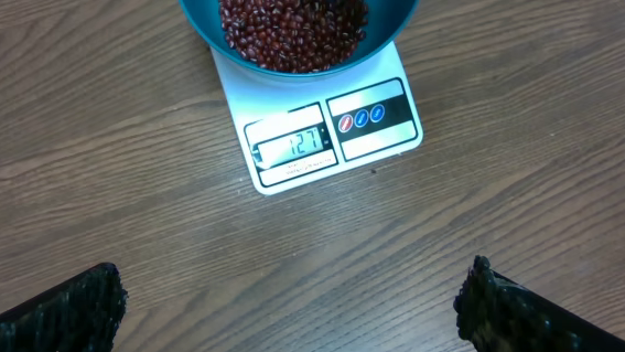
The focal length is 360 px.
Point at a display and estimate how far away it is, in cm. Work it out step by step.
Position in the image: (293, 146)
Endpoints: (262, 156), (320, 137)
Span in pixels = sqrt((320 - 262)^2 + (156 - 137)^2) = 61 px
Real span ≈ 5.2 cm
Depth = focal length * real span / span in pixels = 360 * 5.2 / 61 = 30.7 cm
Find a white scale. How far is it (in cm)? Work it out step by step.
Position in the image: (321, 125)
Endpoints: (235, 124), (403, 72)
Span in pixels = sqrt((403 - 235)^2 + (124 - 72)^2) = 176 px
Real span ≈ 15.0 cm
Depth = focal length * real span / span in pixels = 360 * 15.0 / 176 = 30.7 cm
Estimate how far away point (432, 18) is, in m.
0.335
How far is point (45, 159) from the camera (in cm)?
31.6
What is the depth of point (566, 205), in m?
0.320
